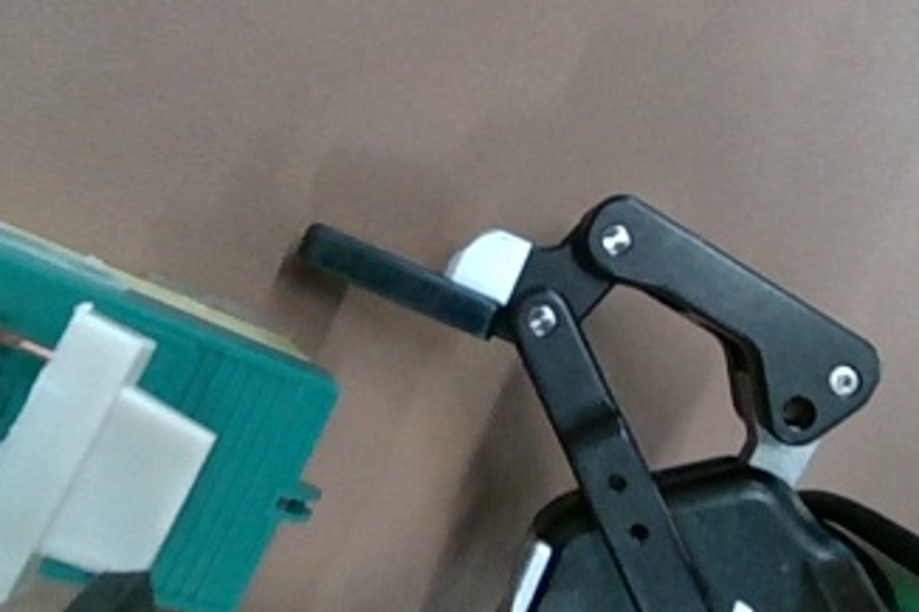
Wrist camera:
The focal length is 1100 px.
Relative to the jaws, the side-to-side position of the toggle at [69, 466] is 55 mm to the left.
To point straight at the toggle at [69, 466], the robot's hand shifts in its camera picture up.
